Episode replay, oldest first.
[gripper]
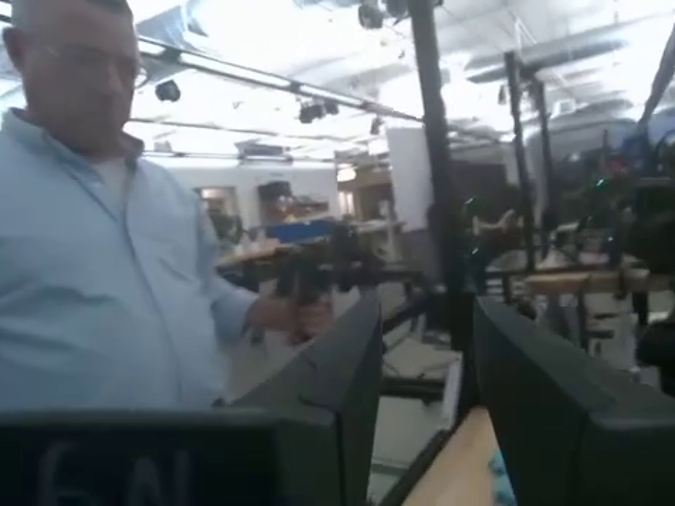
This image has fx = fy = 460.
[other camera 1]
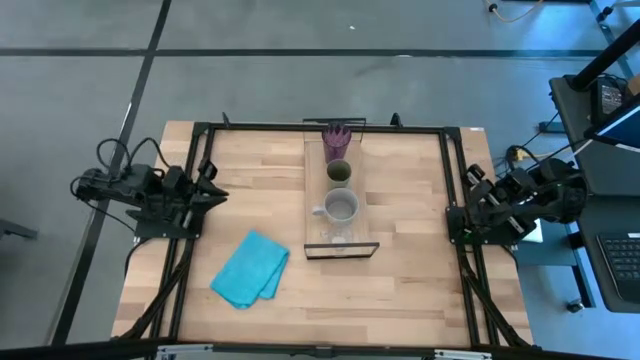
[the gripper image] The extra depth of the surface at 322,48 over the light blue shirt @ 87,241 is 3.66 m.
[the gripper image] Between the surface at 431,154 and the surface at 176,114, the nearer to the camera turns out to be the surface at 431,154.
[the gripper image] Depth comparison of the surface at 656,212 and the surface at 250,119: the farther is the surface at 250,119.
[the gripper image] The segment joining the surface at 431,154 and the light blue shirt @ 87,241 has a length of 0.57 m.
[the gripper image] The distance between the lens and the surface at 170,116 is 4.66 m.
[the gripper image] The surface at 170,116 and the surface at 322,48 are 1.64 m apart.
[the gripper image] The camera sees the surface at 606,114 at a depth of 3.88 m.
